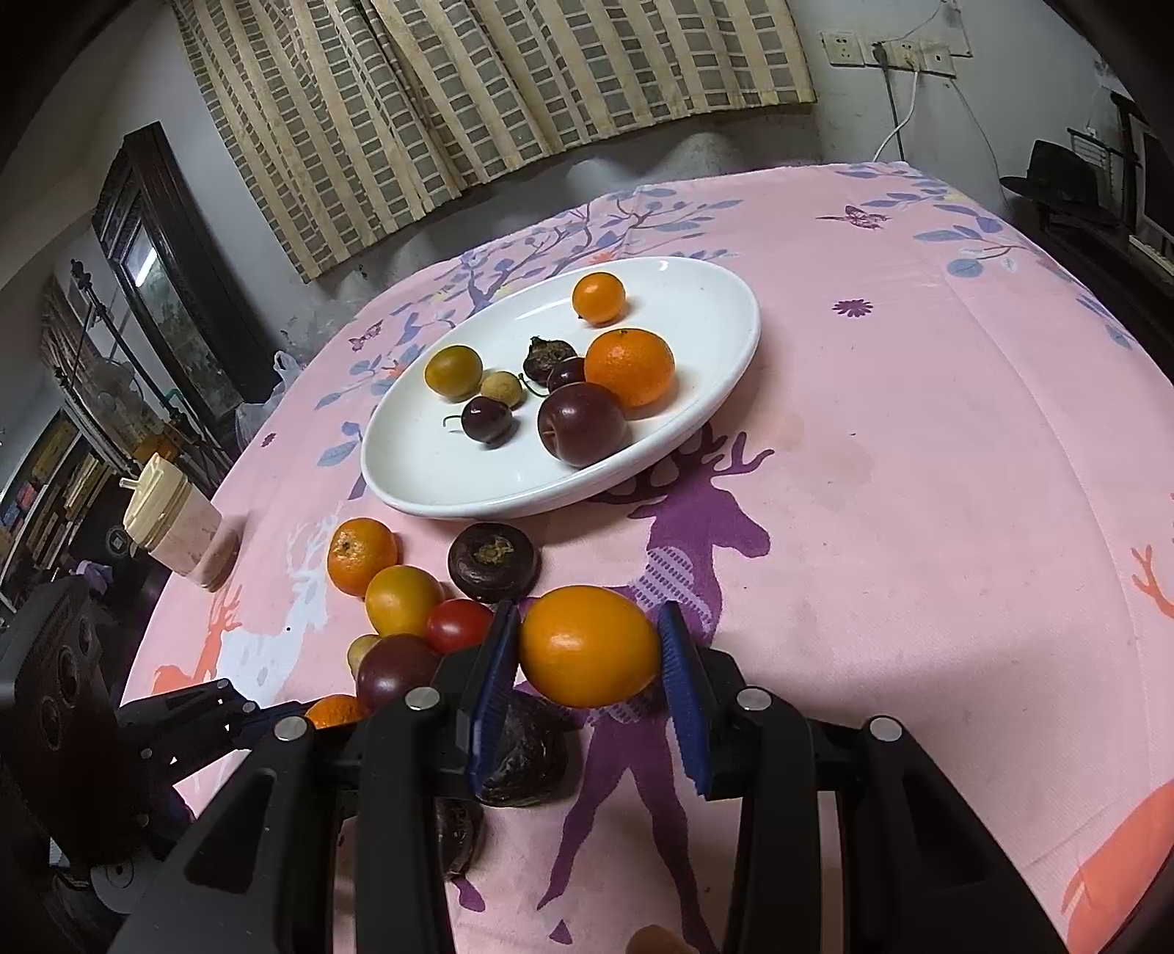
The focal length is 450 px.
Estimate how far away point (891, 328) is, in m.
0.204
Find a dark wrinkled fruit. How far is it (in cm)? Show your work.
Position in the image: (544, 356)
Endpoints: (526, 375), (559, 341)
Size in pixels = sqrt((559 - 526)^2 + (375 - 341)^2) = 47 px
Real size ≈ 3.0 cm
Depth = focal length * real size / size in pixels = 450 * 3.0 / 47 = 28.7 cm
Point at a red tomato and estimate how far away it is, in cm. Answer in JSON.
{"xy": [458, 624], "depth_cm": 16.1}
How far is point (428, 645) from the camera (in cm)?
15.3
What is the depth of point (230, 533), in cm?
32.9
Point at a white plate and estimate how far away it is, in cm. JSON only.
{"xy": [422, 468], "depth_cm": 26.5}
